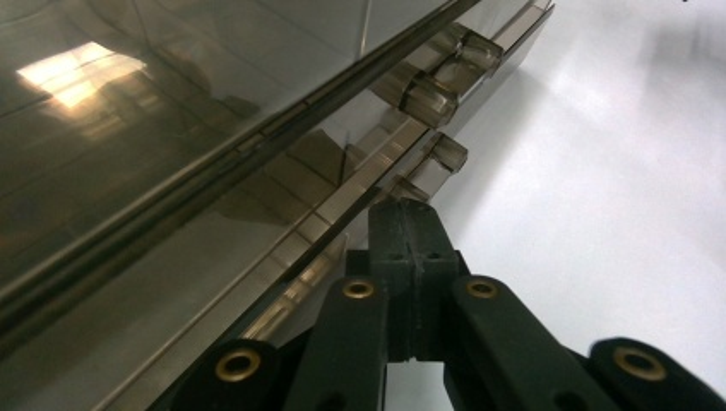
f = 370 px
Is pixel [550, 259] less than 30 centimetres out from the lens? Reply YES or NO.
=> YES
Next: pixel [398, 300] or pixel [600, 131], which is closer to the camera? Reply in plain English.
=> The nearer to the camera, of pixel [398, 300] and pixel [600, 131], is pixel [398, 300].
camera distance: pixel [555, 149] less than pixel [529, 278]? Reply YES or NO.
=> NO
